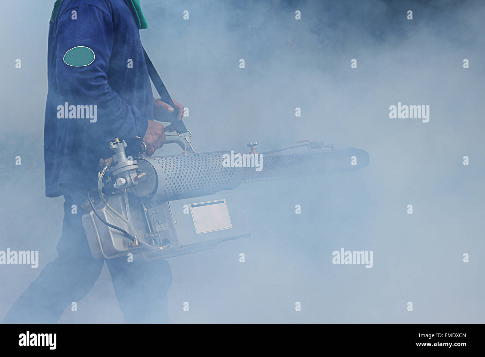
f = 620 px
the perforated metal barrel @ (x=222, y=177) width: 0.13 m
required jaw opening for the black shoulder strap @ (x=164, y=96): 0.04 m
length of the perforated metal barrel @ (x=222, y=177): 0.87 m
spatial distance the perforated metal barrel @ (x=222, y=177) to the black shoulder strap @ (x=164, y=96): 0.48 m
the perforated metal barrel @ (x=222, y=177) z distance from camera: 2.29 m
